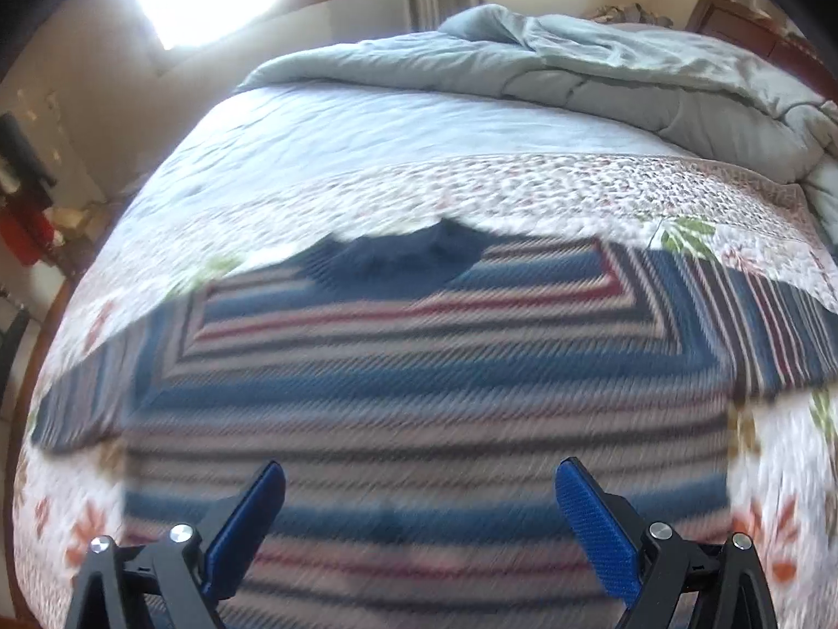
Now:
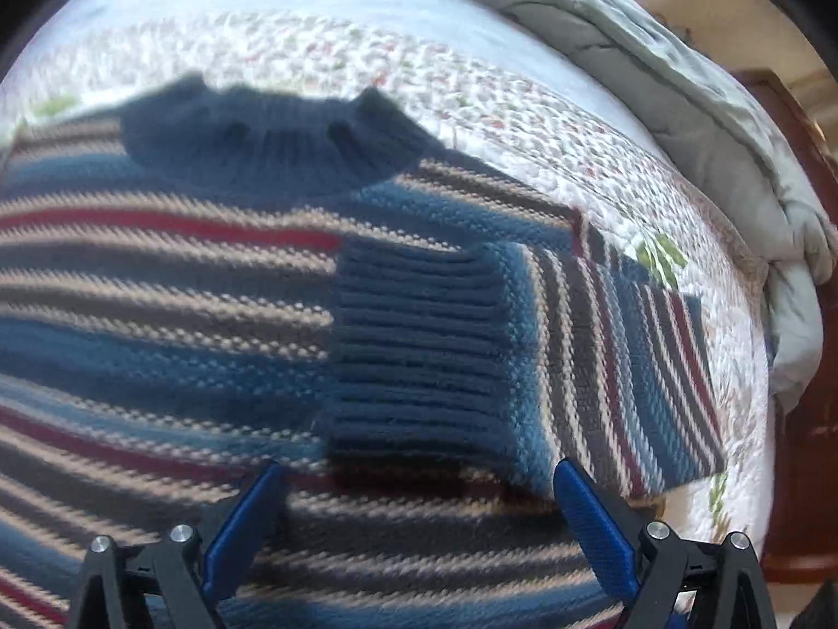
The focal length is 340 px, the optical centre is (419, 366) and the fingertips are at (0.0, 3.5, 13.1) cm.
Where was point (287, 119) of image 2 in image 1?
[401, 249]
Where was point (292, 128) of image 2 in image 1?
[408, 255]
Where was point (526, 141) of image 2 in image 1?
[552, 204]
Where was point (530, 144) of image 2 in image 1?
[555, 205]
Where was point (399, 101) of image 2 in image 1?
[462, 215]
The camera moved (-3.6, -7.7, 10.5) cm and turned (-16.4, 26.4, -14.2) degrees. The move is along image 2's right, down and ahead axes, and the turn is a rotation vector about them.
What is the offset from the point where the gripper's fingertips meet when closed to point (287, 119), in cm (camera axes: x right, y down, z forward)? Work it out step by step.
In image 1: (401, 249)
Lens distortion: too large to triangulate
Depth ≈ 14.2 cm
Right of the camera ≈ -7.4 cm
Down from the camera ≈ -13.8 cm
From the fingertips = (right, down, depth) - fingertips = (-7.4, -13.8, 14.2) - (0.0, 3.5, 13.1) = (-7.4, -17.3, 1.1) cm
Would the fingertips close on that exact spot? no
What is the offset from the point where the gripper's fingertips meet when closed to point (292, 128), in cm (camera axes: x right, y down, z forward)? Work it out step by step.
In image 1: (408, 255)
Lens distortion: too large to triangulate
Depth ≈ 14.2 cm
Right of the camera ≈ -6.9 cm
Down from the camera ≈ -13.0 cm
From the fingertips = (right, down, depth) - fingertips = (-6.9, -13.0, 14.2) - (0.0, 3.5, 13.1) = (-6.9, -16.5, 1.1) cm
Would the fingertips close on that exact spot? no
